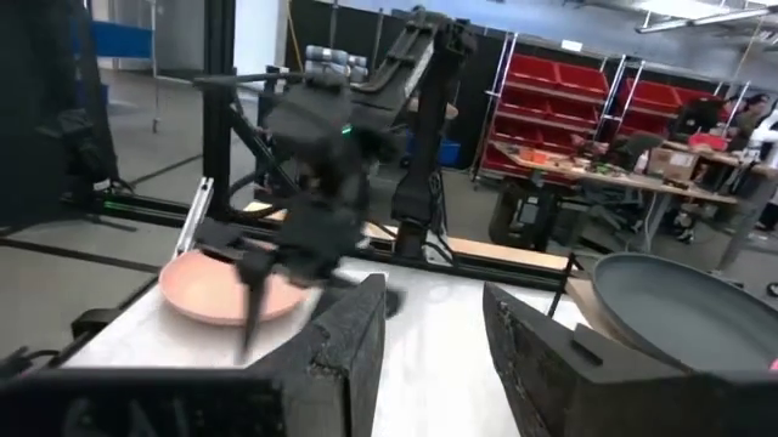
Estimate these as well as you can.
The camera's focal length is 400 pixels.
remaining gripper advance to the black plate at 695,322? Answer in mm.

245 millimetres

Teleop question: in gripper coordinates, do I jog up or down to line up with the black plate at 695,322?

down

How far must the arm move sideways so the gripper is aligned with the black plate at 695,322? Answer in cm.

right by 31 centimetres

